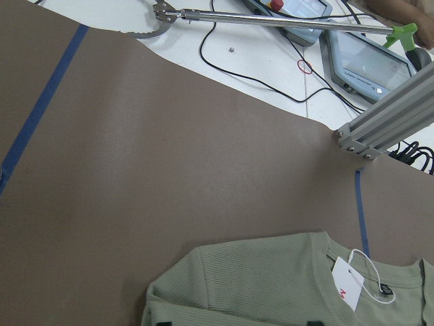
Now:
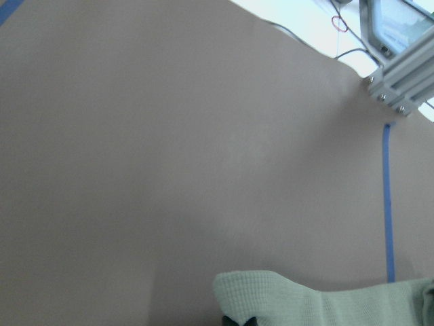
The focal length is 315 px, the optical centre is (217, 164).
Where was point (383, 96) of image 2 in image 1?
[351, 148]
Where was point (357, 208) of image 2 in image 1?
[342, 255]
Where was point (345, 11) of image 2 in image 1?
[308, 54]
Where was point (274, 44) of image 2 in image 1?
[256, 113]
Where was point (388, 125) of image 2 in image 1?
[358, 171]
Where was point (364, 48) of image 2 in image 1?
[328, 87]
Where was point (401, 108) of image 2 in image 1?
[368, 155]
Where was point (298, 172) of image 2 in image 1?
[291, 231]
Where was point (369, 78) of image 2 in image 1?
[338, 132]
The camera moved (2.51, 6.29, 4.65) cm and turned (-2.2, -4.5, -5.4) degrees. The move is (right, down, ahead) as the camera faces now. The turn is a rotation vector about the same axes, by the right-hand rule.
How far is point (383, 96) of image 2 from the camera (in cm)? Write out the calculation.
In image 1: (351, 148)
Lens distortion: small
Without the rotation = (351, 148) rotated by (2.2, 4.5, 5.4) degrees = (383, 149)
Disparity in y = 149 - 96 = 53 px
Pixels from centre = 149 - 164 = -15 px
Depth = (focal length * move down - pixels from centre * move ahead) / disparity = (315 * 6.29 - (-15) * 4.65) / 53 = (1981.35 - (-69.75)) / 53 = 2051.1 / 53 = 38.7 cm
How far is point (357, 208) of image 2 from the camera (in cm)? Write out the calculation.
In image 1: (342, 255)
Lens distortion: small
Without the rotation = (342, 255) rotated by (2.2, 4.5, 5.4) degrees = (361, 258)
Disparity in y = 258 - 208 = 50 px
Pixels from centre = 258 - 164 = 94 px
Depth = (focal length * move down - pixels from centre * move ahead) / disparity = (315 * 6.29 - 94 * 4.65) / 50 = (1981.35 - 437.1) / 50 = 1544.25 / 50 = 30.9 cm
